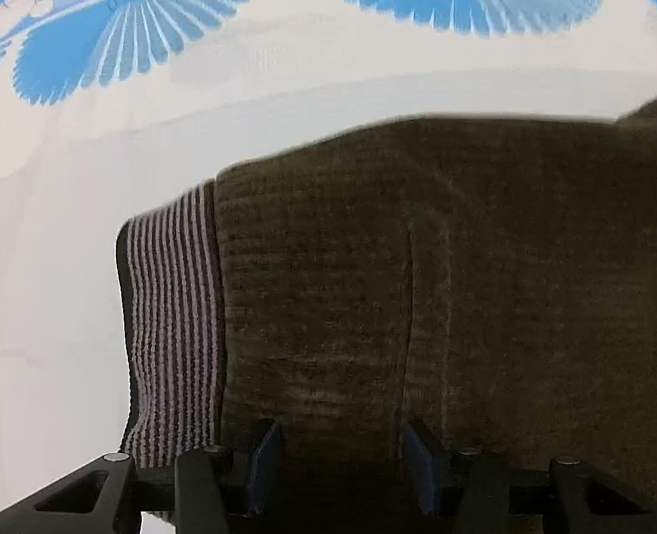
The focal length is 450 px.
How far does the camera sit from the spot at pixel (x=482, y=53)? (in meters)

0.267 meters

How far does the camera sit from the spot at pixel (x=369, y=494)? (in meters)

0.130 meters

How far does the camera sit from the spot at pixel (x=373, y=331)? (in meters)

0.144 meters

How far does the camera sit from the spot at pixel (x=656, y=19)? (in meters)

0.276 meters

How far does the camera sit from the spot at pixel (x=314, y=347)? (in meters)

0.143 meters

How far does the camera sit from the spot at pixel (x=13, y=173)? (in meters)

0.276 meters

